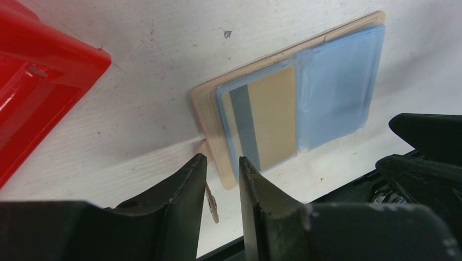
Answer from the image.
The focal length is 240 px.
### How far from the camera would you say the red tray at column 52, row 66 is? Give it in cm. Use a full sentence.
The red tray is at a depth of 6.8 cm.

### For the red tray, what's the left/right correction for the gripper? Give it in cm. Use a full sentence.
The horizontal offset in the image from the tool tip to the red tray is 4.7 cm to the left.

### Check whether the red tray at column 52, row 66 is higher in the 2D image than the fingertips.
Yes.

